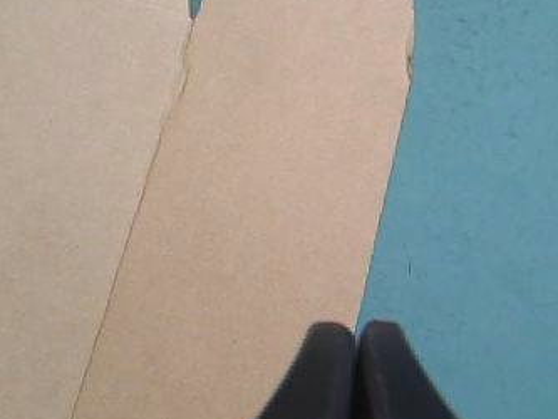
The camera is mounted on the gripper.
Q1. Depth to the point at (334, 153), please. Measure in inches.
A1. 14.0 in.

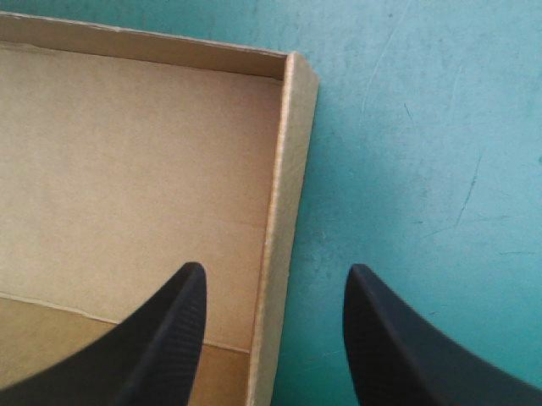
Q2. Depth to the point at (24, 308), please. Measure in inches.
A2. 11.4 in.

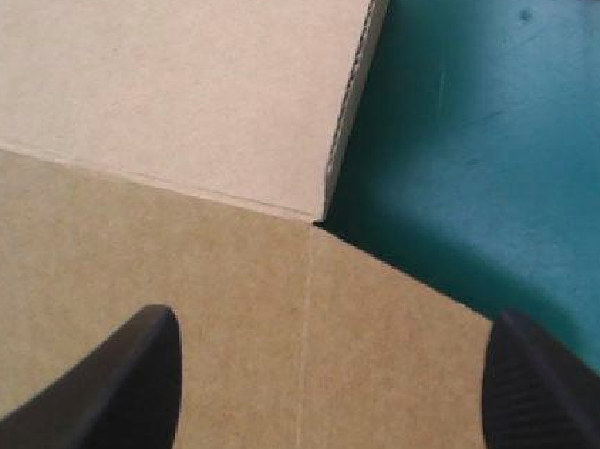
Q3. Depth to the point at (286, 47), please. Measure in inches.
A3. 11.2 in.

